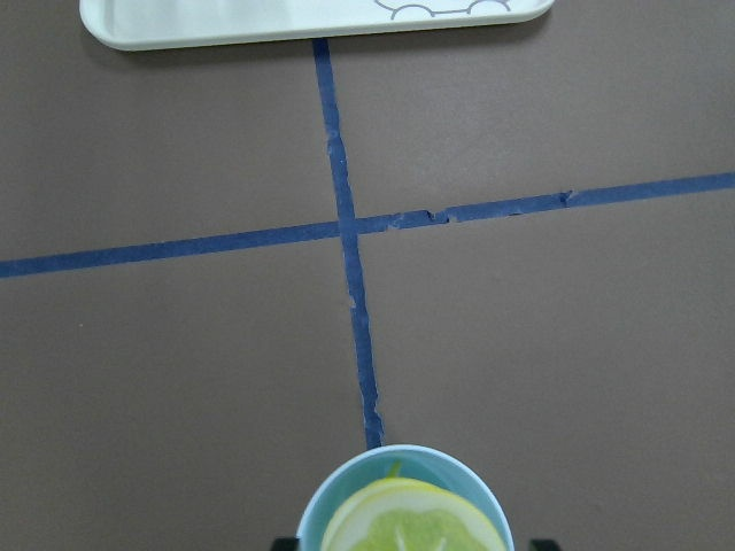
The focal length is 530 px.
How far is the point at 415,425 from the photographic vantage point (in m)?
0.276

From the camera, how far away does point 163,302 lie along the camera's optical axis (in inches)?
11.49

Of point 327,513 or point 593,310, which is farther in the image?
point 593,310

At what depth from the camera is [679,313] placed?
293mm

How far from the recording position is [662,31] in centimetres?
34.5

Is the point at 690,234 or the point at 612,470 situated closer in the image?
the point at 612,470

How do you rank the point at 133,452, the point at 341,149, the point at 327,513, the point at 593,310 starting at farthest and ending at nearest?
the point at 341,149 → the point at 593,310 → the point at 133,452 → the point at 327,513

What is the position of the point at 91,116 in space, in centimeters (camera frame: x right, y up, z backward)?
(-16.9, 9.6, -32.2)

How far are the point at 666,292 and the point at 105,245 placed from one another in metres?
0.317

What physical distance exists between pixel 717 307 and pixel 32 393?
373 mm

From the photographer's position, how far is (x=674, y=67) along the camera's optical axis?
0.337 metres

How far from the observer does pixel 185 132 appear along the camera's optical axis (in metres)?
0.320

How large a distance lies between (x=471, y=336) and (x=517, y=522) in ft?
0.311

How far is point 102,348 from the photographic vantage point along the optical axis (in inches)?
11.21

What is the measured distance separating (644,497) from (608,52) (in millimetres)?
266

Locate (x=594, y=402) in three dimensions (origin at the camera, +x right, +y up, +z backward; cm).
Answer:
(11.9, -6.8, -28.0)

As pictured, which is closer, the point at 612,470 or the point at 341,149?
the point at 612,470

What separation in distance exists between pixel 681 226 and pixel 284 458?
258 mm

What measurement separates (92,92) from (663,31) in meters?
0.365

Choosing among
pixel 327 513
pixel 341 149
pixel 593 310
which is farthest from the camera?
pixel 341 149

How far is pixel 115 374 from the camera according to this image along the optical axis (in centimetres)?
28.1

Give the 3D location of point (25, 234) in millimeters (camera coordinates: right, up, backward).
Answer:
(-195, 22, -301)

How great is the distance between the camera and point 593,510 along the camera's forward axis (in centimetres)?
26.6
